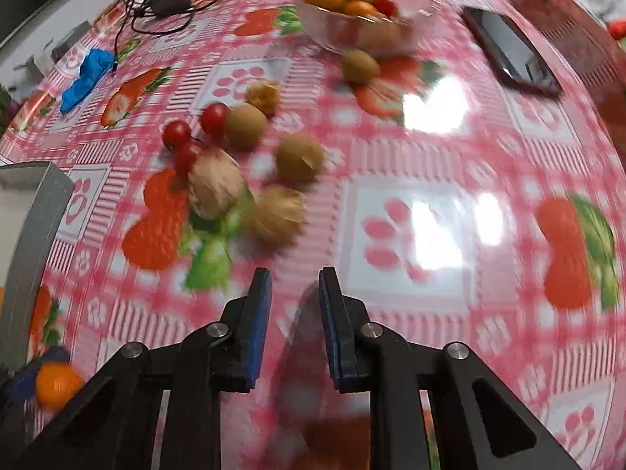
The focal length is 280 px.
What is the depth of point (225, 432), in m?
0.10
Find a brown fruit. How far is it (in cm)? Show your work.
Location: (300, 155)
Edges: (300, 133), (300, 183)
Apparent span = 183 − 133 = 50 px
Real span ≈ 2.7 cm
Distance = focal length × real span ÷ apparent span = 280 × 2.7 ÷ 50 = 15.1 cm
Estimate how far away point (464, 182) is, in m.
0.14
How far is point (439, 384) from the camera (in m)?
0.06
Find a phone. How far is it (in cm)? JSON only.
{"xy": [520, 68], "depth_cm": 17.2}
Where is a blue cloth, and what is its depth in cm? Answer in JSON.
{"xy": [97, 61], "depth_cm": 28.0}
